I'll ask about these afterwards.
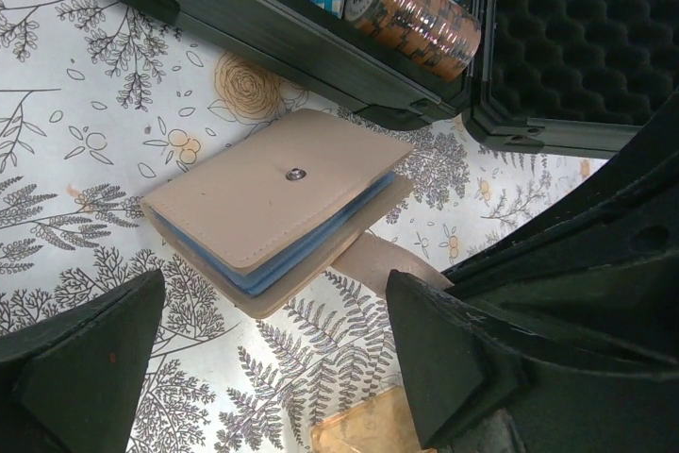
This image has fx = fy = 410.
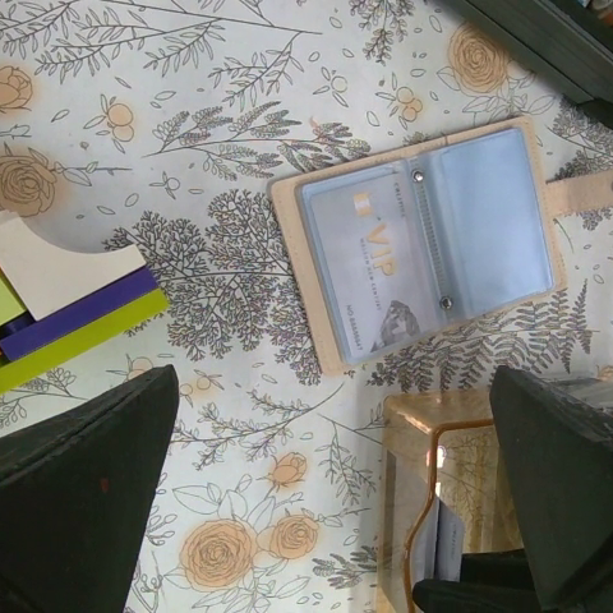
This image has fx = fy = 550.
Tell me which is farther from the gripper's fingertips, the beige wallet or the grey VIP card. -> beige wallet
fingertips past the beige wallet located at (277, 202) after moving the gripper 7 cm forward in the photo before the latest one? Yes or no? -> yes
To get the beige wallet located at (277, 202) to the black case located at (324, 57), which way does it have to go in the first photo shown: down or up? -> up
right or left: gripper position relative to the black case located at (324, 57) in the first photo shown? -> left
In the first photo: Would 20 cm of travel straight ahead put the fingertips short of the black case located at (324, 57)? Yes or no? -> no
